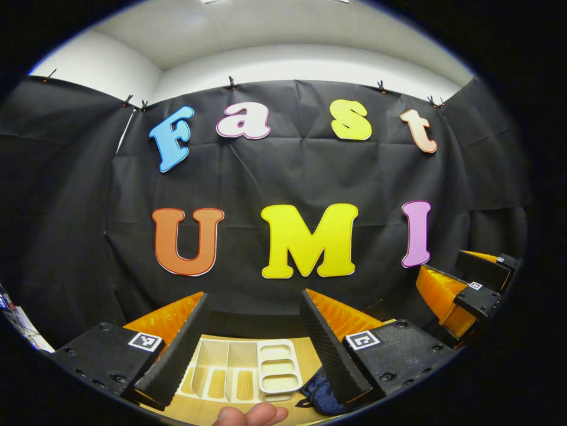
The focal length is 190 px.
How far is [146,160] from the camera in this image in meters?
0.639

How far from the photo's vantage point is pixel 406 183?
26.12 inches

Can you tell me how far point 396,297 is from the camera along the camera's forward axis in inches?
25.19

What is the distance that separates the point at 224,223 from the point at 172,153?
1.356 ft

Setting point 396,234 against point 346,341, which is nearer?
point 346,341

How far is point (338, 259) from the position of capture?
0.629m

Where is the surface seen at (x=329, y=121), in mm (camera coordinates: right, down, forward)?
(200, -413, 659)

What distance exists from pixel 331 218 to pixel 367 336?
57.7 cm

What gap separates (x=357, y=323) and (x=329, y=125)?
749mm

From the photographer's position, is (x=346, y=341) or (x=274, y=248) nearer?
(x=346, y=341)

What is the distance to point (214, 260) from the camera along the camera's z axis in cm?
60.4

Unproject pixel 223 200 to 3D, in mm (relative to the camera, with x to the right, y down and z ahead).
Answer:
(-211, -52, 636)

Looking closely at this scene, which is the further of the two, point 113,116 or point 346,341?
point 113,116

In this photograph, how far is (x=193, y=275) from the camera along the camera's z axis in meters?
0.592

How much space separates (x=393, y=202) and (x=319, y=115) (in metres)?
0.491

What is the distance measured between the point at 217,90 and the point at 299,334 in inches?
51.22

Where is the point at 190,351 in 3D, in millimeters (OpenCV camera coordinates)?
(-51, 96, 72)

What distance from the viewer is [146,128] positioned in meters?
0.653

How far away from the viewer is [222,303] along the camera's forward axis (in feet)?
1.915

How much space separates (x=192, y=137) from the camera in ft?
2.159

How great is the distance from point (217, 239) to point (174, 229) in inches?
7.03
